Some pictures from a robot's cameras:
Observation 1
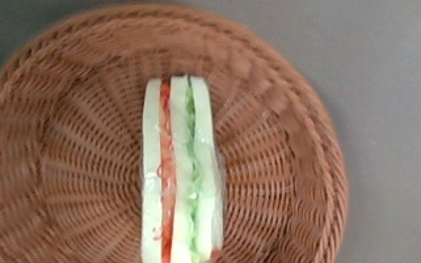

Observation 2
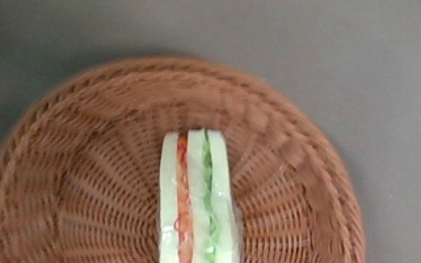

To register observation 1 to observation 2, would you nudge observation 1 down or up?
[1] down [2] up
[1]
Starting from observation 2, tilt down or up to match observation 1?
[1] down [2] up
[1]
